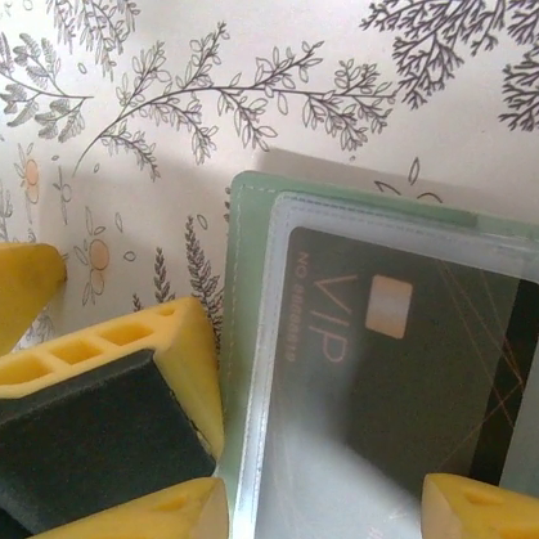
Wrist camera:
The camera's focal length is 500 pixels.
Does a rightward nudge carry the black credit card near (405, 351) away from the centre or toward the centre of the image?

away from the centre

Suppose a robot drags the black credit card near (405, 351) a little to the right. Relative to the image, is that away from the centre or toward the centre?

away from the centre

